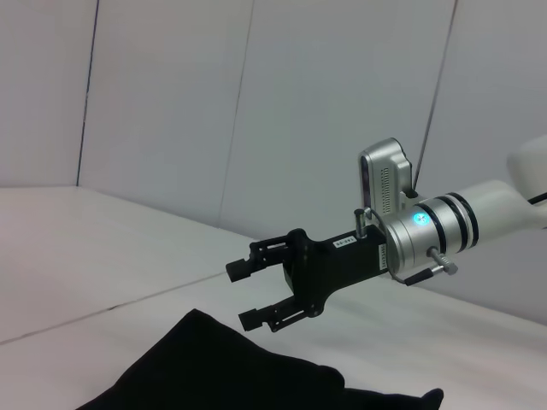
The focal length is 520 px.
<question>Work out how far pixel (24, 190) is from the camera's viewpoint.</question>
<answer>Around 1.068 meters.</answer>
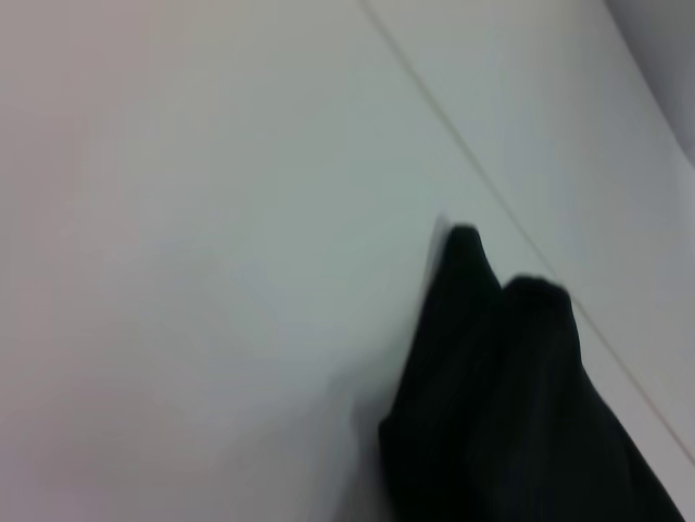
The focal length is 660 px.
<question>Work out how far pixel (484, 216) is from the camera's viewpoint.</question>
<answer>Around 0.350 meters.</answer>
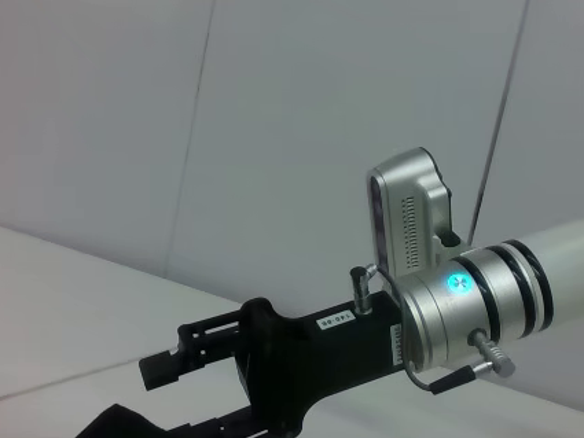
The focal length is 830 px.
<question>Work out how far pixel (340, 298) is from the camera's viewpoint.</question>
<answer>Around 0.984 meters.</answer>
